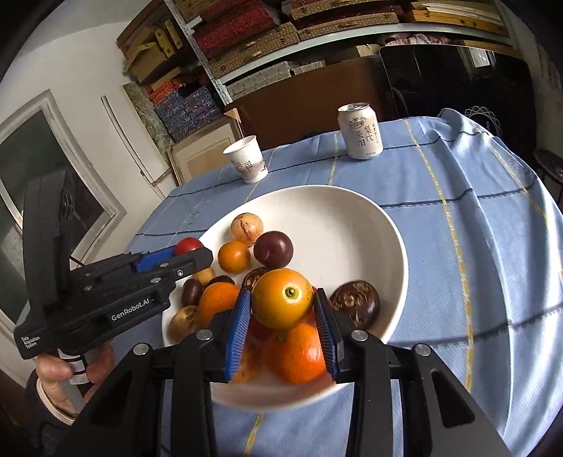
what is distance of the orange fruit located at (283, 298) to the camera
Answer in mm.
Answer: That's 110 millimeters.
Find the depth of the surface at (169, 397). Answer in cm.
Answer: Estimated at 17 centimeters.
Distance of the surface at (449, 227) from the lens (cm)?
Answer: I'd estimate 18 centimeters.
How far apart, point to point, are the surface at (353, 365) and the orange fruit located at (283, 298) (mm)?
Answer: Around 54 millimeters, point to point.
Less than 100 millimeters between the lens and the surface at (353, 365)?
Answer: yes
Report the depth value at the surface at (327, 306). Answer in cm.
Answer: 10 centimeters from the camera.
